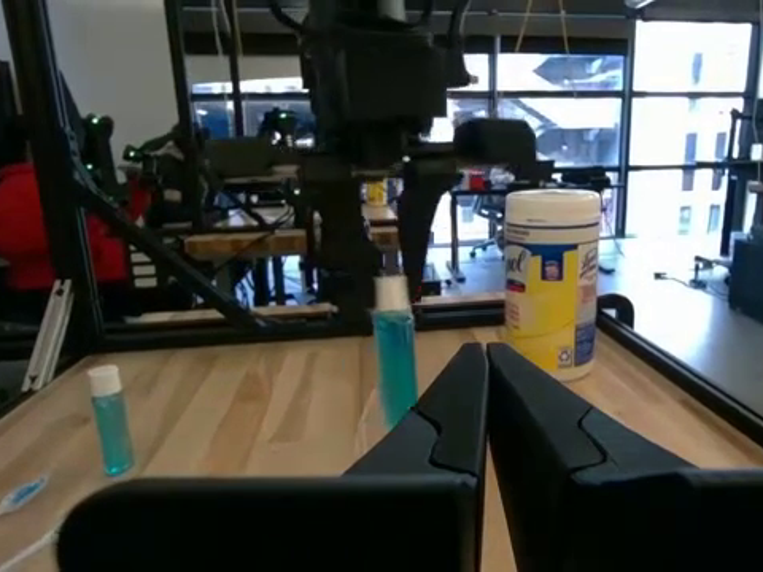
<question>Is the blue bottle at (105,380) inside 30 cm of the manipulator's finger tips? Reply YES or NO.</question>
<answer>NO</answer>
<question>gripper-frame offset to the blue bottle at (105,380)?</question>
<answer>28.9 cm left, 17.0 cm down, 27.0 cm forward</answer>
